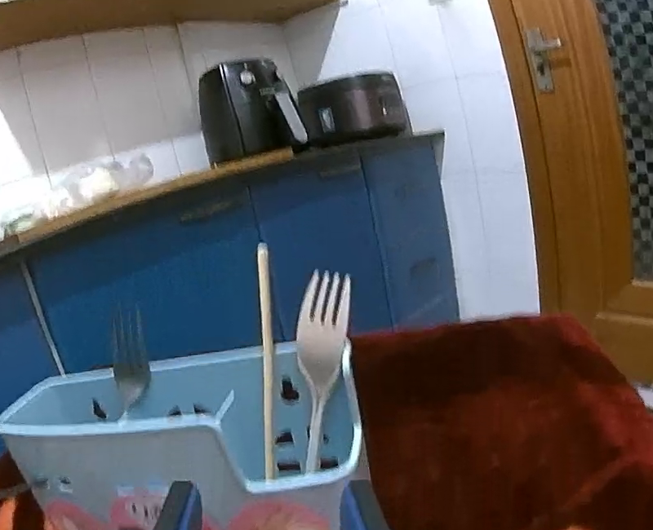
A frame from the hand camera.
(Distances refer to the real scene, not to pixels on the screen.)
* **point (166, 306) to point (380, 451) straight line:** 628mm.
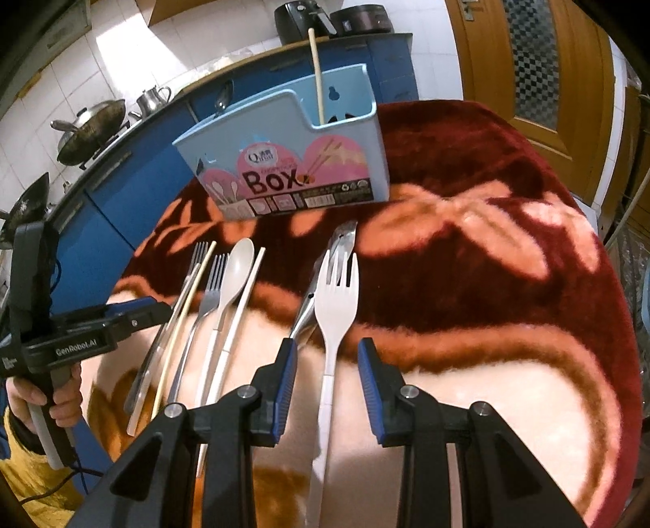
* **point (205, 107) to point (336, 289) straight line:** 738mm.
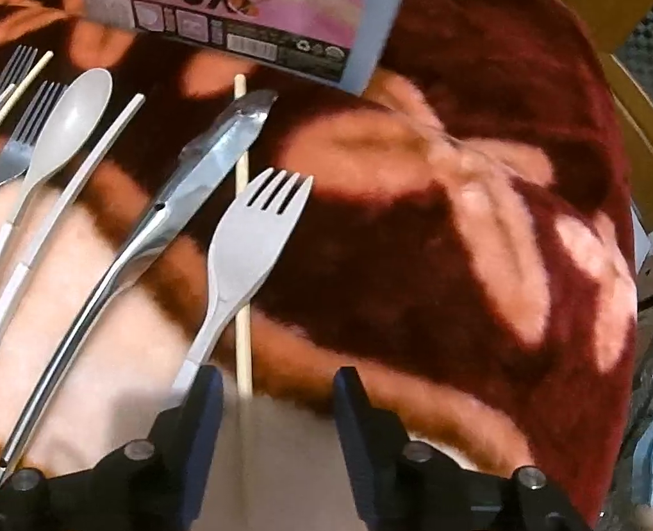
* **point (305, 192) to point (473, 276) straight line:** 77mm.
